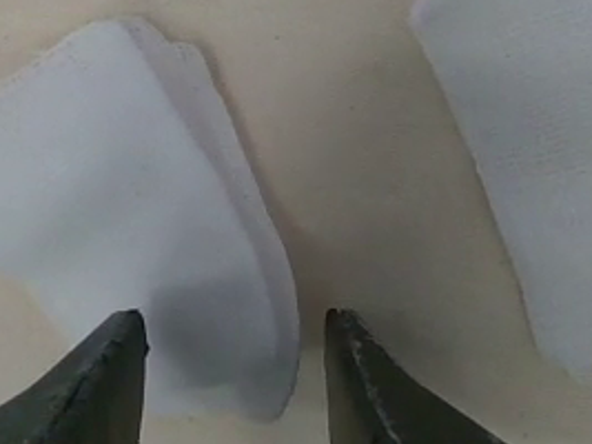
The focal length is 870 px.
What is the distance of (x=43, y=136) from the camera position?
0.150 metres

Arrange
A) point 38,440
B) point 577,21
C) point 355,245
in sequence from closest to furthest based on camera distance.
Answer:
point 38,440, point 577,21, point 355,245

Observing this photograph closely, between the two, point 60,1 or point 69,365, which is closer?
point 69,365

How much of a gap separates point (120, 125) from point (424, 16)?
5.4 cm

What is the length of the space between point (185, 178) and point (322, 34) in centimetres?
3.4

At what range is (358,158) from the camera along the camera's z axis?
0.138m

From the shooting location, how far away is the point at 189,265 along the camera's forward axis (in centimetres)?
15.3

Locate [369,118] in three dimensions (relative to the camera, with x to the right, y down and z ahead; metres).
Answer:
(0.011, -0.016, 0.135)

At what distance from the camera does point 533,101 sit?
12.3 centimetres

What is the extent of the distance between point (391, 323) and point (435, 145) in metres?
0.033

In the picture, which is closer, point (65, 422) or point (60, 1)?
point (65, 422)

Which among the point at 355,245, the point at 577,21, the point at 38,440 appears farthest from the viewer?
the point at 355,245

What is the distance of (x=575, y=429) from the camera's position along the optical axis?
0.144 metres

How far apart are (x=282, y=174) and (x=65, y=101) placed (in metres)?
0.039

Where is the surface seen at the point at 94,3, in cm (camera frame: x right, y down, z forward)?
(-3.4, -3.7, 14.4)

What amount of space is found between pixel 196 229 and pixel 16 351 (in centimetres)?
6.0

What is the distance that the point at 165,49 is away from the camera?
0.462ft

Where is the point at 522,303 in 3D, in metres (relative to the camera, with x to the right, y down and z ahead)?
(0.036, 0.013, 0.138)

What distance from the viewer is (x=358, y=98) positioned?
13.4cm

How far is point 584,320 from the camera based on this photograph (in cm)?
13.5

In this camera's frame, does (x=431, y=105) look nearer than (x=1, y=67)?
Yes

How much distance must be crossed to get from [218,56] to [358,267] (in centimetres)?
4.2

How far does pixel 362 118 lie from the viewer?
135mm
